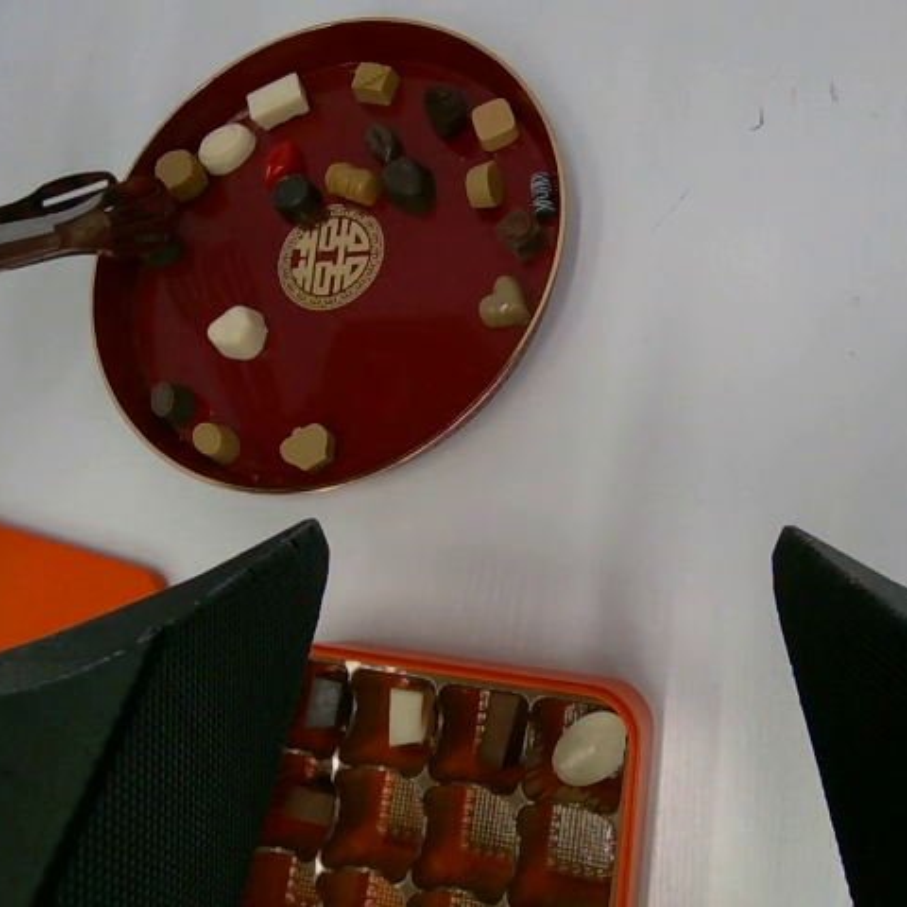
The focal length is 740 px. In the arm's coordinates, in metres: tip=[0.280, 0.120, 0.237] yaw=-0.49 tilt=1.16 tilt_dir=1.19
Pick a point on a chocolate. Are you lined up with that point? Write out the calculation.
Chocolate: at (409, 180)
Where the gripper would land if lowered vertically: (665, 613)
Gap right in the picture: about -0.136 m
Gap up in the picture: about 0.247 m
Picture right, in the arm's axes = (cos(yaw), sin(yaw)) = (cos(-0.49), sin(-0.49)) = (0.882, -0.471)
Picture up, in the arm's axes = (-sin(yaw), cos(yaw)) = (0.471, 0.882)
Move = gap right * picture right + gap up * picture up = -0.136 * (0.882, -0.471) + 0.247 * (0.471, 0.882) = (-0.004, 0.282) m
New position = tip + move = (0.280, 0.120) + (-0.004, 0.282) = (0.276, 0.402) m
Length of the move = sqrt((-0.004)^2 + 0.282^2) = 0.282 m
Lined up (within 0.02 m)? 0.282 >= 0.02, so no
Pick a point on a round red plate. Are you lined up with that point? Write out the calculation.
Round red plate: at (395, 367)
Where the gripper would land if lowered vertically: (665, 613)
Gap right in the picture: about -0.146 m
Gap up in the picture: about 0.138 m
Picture right, in the arm's axes = (cos(yaw), sin(yaw)) = (cos(-0.49), sin(-0.49)) = (0.882, -0.471)
Picture up, in the arm's axes = (-sin(yaw), cos(yaw)) = (0.471, 0.882)
Move = gap right * picture right + gap up * picture up = -0.146 * (0.882, -0.471) + 0.138 * (0.471, 0.882) = (-0.064, 0.190) m
New position = tip + move = (0.280, 0.120) + (-0.064, 0.190) = (0.216, 0.310) m
Length of the move = sqrt((-0.064)^2 + 0.190^2) = 0.200 m
Lined up (within 0.02 m)? 0.200 >= 0.02, so no
